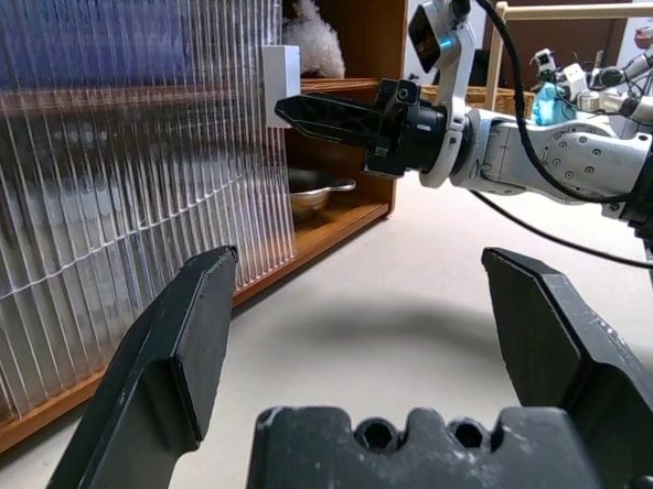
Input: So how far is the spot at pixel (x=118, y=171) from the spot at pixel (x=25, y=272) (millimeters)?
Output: 67 millimetres
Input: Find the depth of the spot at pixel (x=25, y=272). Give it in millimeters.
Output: 206 millimetres
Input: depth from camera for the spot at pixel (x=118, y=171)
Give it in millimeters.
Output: 233 millimetres
